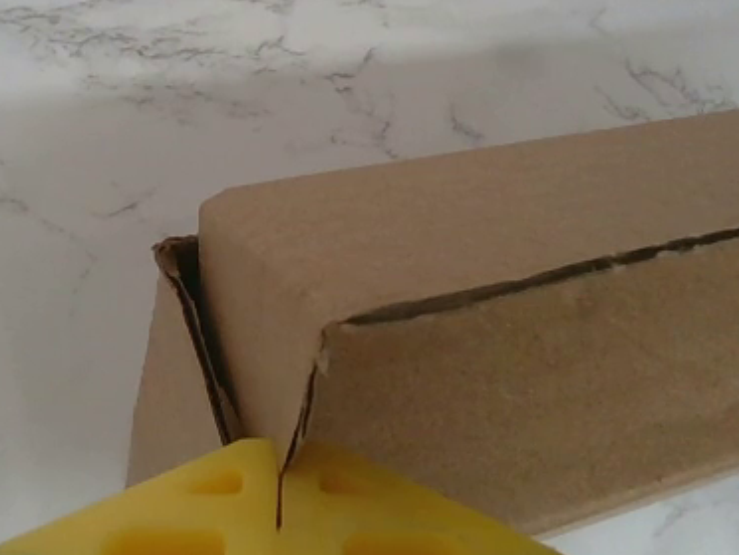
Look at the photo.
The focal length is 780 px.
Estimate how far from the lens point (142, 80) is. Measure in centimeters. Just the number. 28.9
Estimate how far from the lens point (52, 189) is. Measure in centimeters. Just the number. 26.2
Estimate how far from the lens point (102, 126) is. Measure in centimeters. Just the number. 27.7
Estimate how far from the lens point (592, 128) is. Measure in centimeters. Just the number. 35.5
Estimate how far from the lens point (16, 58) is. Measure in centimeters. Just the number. 27.4
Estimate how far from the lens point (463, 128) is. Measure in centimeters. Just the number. 33.1
